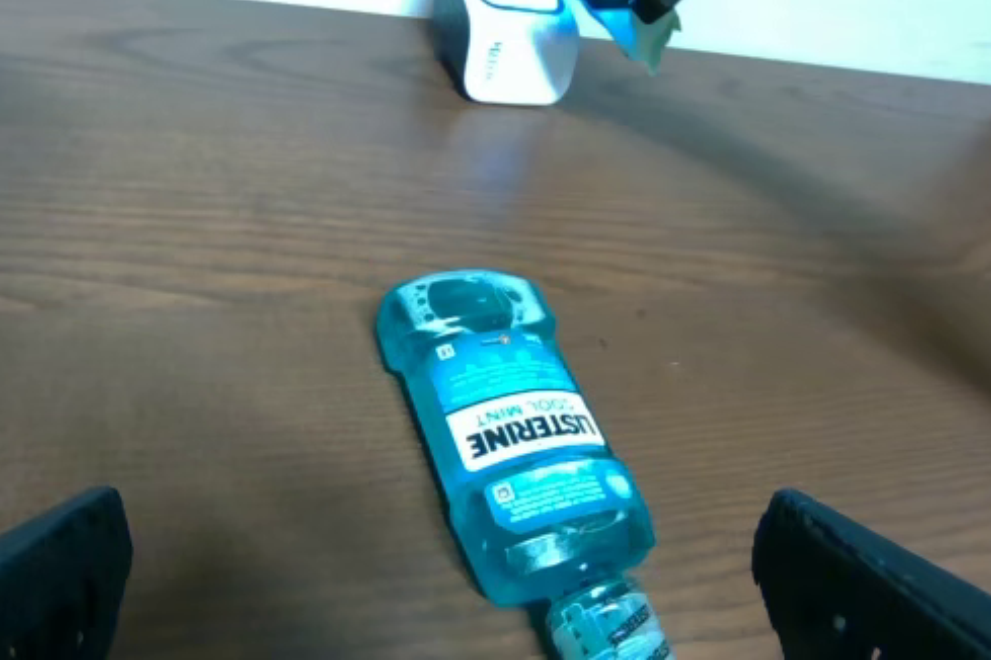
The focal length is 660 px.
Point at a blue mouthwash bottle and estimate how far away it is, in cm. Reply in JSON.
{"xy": [548, 515], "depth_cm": 21.1}
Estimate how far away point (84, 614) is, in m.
0.090
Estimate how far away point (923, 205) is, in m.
0.531
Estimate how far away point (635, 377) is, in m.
0.320
